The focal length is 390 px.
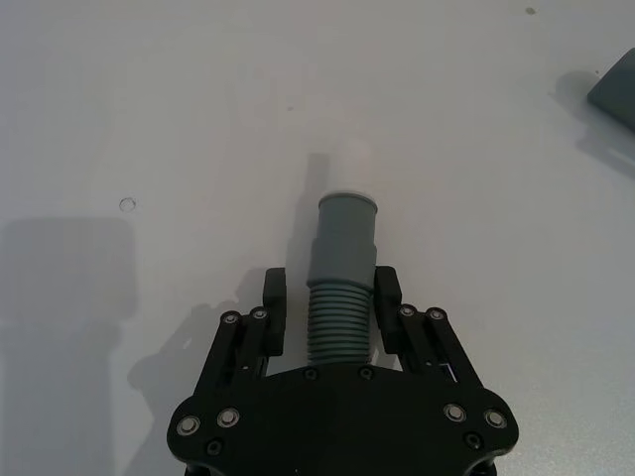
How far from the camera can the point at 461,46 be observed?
8.89 inches

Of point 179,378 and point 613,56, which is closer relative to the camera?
point 179,378

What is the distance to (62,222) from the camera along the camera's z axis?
0.533 feet

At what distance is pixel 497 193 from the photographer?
19.6 cm

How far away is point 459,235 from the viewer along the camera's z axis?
184 millimetres

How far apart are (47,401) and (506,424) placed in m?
0.16

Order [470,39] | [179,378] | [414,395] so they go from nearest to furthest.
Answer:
1. [414,395]
2. [179,378]
3. [470,39]

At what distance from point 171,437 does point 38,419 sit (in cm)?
7.9

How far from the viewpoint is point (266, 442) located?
0.315ft

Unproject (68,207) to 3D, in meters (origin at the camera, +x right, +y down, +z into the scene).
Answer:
(-0.105, -0.014, 0.165)

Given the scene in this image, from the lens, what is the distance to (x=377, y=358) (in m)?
0.17

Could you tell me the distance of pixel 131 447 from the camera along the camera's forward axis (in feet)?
0.46

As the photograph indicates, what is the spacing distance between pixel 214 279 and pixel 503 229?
13.8 cm

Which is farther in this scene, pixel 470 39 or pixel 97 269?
pixel 470 39

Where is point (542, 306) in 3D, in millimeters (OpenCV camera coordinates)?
(103, 31, 177)

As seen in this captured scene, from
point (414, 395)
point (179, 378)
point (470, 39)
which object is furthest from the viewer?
point (470, 39)

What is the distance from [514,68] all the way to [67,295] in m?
0.26

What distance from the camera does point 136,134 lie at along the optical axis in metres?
0.18

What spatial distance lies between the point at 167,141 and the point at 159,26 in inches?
2.78

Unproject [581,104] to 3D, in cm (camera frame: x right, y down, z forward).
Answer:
(15.6, -7.9, 22.6)

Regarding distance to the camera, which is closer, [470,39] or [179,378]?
[179,378]

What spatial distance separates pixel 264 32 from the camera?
207 millimetres

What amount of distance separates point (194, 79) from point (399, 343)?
0.510 feet
